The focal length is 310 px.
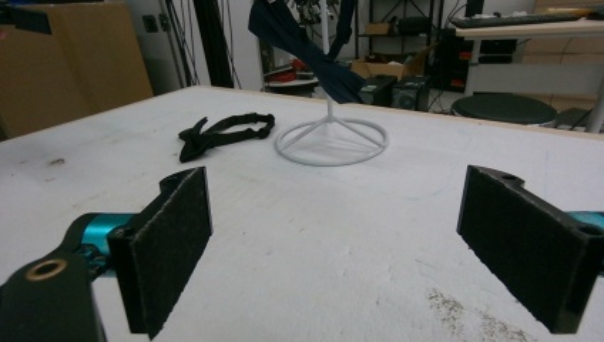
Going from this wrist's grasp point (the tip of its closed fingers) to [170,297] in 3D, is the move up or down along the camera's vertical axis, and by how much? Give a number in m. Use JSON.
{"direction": "down", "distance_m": 0.025}

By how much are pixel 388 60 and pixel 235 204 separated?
2722 millimetres

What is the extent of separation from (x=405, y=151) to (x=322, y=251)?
175 millimetres

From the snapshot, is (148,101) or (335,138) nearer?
(335,138)

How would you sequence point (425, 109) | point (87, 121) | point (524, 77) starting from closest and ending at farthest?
point (87, 121), point (524, 77), point (425, 109)

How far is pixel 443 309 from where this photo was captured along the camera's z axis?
0.552 ft

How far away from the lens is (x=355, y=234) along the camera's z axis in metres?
0.227

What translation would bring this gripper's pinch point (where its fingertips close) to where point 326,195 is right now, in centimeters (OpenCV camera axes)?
(1.3, 1.6, 16.3)

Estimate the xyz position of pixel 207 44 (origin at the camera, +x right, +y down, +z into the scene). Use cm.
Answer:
(-44.5, -59.0, 145.1)

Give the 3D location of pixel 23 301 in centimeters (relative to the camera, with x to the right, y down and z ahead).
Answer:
(-4.5, 2.1, 5.0)

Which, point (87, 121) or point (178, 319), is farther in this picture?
point (87, 121)

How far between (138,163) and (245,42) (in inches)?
98.49

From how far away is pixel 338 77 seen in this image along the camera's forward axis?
0.869 feet

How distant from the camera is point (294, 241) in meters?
0.227

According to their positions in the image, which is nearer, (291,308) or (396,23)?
(291,308)

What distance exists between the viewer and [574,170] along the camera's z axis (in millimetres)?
277

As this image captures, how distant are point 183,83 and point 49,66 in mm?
810

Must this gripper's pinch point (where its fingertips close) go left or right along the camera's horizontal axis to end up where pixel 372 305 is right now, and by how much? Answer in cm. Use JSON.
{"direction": "right", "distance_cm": 3.1}

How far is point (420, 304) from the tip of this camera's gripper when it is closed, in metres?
0.108

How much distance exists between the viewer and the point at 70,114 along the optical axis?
1.716 metres

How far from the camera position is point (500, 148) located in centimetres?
32.3

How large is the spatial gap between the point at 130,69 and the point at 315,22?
178.9 cm

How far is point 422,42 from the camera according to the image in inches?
107.72

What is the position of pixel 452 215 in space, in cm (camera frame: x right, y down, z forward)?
(11.5, 3.5, 23.6)

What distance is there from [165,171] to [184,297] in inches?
7.41

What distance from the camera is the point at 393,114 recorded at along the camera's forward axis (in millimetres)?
442

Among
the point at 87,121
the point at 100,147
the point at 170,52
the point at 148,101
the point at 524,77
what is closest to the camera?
the point at 100,147
